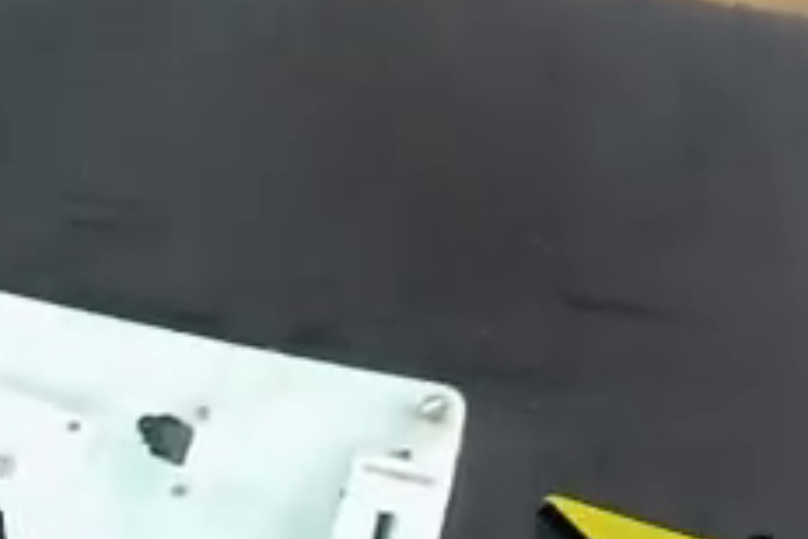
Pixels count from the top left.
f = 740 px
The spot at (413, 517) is 2.9 centimeters above the table.
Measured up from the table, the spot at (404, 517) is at 2.9 centimeters.
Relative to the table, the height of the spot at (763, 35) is 0.0 centimeters.
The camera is 27.3 centimeters above the table.
